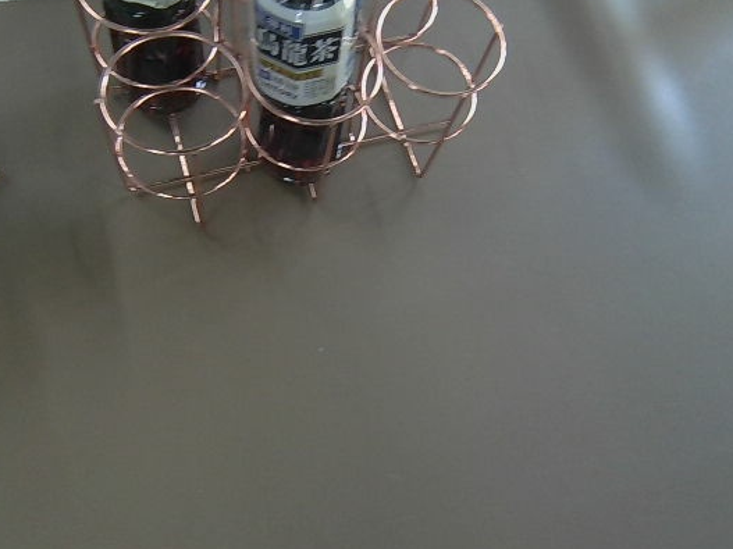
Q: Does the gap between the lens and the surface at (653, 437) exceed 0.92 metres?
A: Nope.
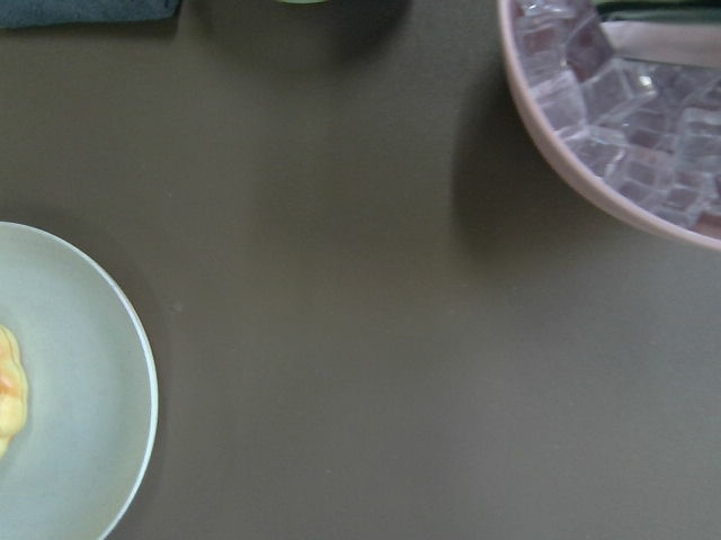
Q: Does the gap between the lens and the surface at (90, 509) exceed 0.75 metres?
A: Nope.
